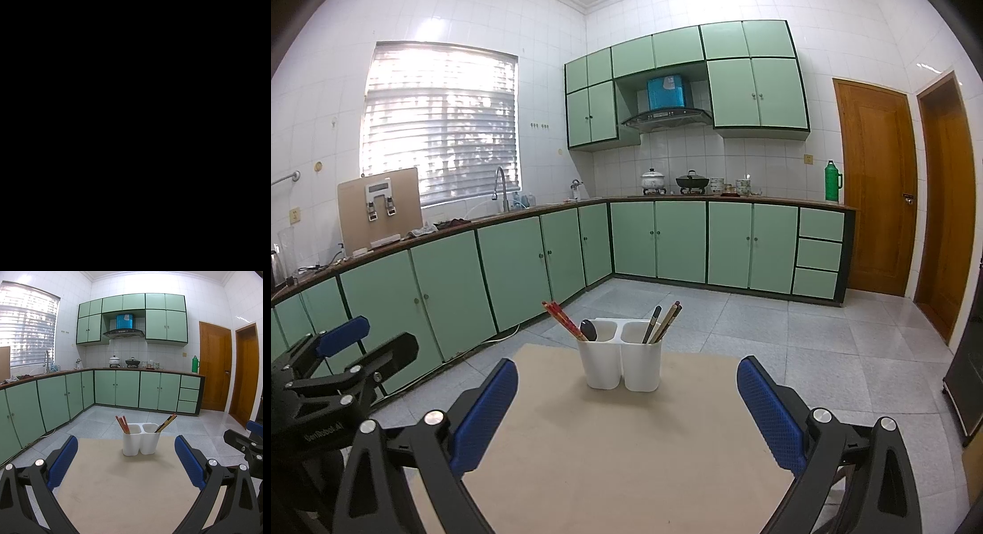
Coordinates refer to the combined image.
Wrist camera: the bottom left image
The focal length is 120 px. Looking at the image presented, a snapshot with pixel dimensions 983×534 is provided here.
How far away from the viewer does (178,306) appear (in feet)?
5.631

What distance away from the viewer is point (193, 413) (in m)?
2.170

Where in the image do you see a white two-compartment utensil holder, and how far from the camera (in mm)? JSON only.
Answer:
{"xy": [141, 443], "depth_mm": 482}

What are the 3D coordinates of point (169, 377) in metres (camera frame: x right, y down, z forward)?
(0.673, -0.432, 2.097)

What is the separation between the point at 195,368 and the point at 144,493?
233.8cm

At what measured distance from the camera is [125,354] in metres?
2.692

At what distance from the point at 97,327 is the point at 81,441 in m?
2.456

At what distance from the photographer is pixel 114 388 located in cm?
240.6

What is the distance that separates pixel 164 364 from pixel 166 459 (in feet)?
7.946

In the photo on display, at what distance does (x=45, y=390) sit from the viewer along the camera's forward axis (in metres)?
1.263

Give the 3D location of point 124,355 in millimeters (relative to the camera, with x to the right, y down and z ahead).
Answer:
(-153, -1085, 2705)

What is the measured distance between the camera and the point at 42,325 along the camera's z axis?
139.4 centimetres

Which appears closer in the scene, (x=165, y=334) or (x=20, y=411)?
(x=20, y=411)

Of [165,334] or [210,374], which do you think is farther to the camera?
[210,374]

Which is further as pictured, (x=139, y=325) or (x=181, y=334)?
(x=139, y=325)

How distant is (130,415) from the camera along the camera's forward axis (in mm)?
2198

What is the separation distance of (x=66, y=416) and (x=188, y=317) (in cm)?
313.5

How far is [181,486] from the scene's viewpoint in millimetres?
331

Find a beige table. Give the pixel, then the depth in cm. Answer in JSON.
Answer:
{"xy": [121, 489], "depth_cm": 32.6}
